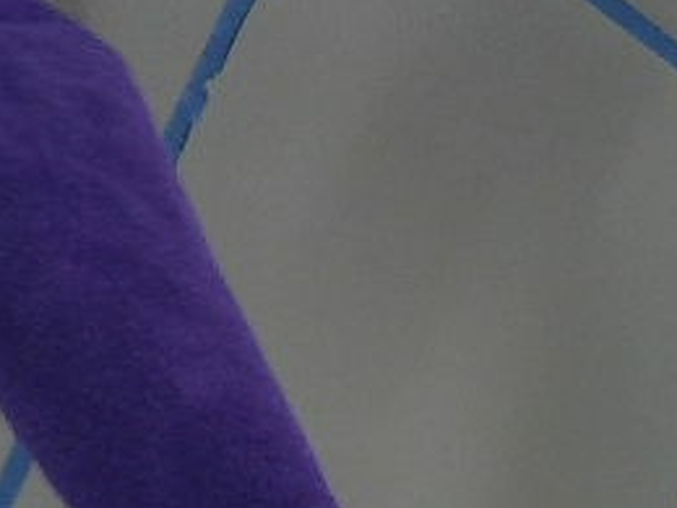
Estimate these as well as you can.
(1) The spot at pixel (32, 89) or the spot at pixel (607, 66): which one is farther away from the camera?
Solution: the spot at pixel (607, 66)
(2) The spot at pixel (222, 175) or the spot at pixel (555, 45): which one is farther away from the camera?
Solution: the spot at pixel (555, 45)
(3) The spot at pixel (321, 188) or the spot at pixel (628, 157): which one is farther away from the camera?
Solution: the spot at pixel (628, 157)
